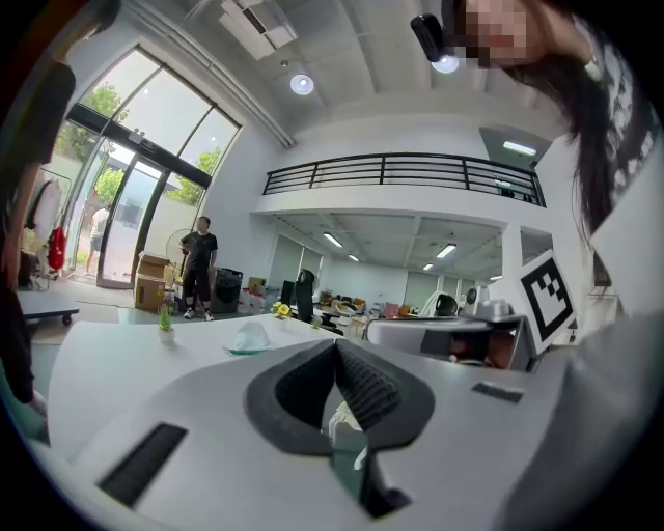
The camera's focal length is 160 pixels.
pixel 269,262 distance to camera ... 4.40 m
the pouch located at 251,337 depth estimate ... 0.56 m
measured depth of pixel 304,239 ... 5.54 m
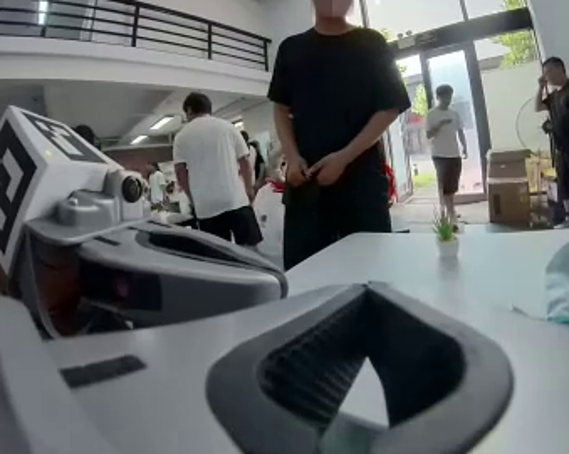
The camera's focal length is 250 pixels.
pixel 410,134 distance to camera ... 3.38 m
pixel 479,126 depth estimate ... 2.54 m
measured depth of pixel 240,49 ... 4.01 m
